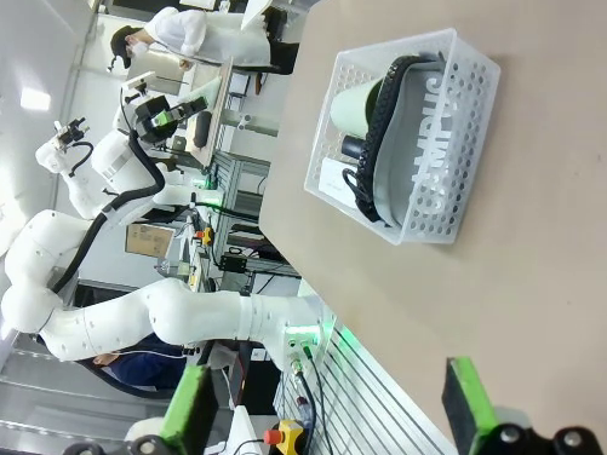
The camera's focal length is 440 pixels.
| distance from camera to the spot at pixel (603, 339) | 10.1 inches |
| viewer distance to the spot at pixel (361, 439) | 30.1 inches |
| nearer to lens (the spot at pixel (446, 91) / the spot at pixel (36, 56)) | The spot at pixel (446, 91) |
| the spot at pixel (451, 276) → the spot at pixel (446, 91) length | 7.3 inches |
